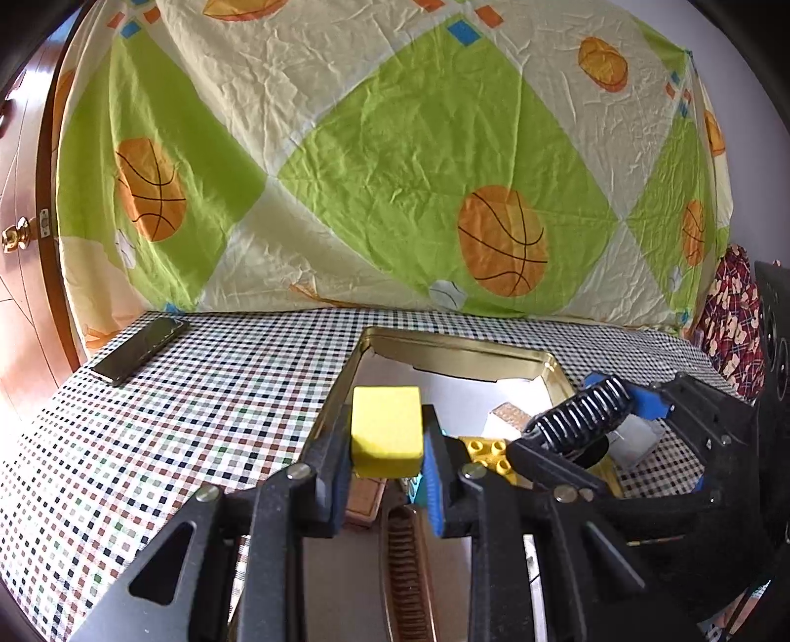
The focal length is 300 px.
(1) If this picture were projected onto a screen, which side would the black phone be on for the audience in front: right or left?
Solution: Left.
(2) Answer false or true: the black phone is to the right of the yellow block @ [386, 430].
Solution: False.
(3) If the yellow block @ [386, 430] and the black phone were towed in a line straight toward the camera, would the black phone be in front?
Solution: No.
